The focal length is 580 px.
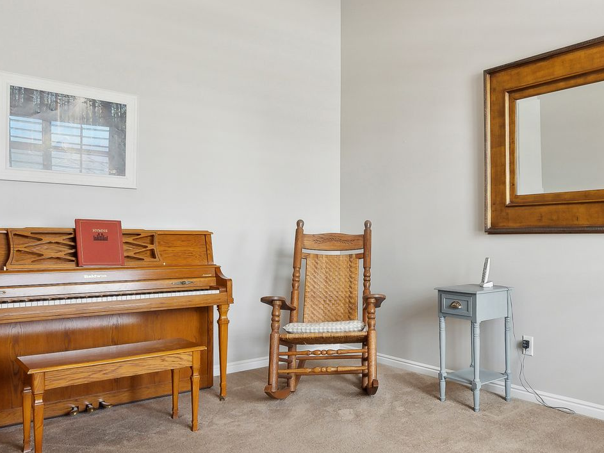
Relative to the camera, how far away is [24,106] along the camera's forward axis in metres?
3.82

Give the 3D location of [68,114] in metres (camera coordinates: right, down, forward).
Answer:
(-1.32, -0.66, 3.94)

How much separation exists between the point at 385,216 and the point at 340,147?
0.81 m

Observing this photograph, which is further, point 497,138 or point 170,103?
point 170,103

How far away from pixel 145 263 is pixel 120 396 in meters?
0.84

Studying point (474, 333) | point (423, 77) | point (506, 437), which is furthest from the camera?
point (423, 77)

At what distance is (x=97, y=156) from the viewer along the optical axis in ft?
13.2

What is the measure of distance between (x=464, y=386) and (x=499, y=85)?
199 centimetres

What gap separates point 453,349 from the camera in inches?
152

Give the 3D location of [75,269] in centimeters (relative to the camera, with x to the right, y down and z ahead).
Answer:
(-115, 24, 350)

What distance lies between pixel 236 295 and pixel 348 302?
809 mm

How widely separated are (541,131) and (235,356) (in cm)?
271

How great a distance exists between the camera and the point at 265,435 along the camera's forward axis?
3.08 metres

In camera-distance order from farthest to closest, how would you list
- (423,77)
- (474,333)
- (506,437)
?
(423,77) → (474,333) → (506,437)

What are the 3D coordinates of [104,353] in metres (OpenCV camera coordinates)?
(-0.93, 0.64, 3.21)

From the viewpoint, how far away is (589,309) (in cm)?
303

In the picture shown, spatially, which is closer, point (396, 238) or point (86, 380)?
point (86, 380)

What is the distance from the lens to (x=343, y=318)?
432 centimetres

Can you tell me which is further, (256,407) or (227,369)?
(227,369)

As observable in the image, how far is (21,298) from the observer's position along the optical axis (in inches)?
129

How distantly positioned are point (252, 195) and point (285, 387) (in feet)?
4.75

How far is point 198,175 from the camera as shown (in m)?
4.38

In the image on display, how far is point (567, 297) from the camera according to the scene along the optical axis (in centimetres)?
316
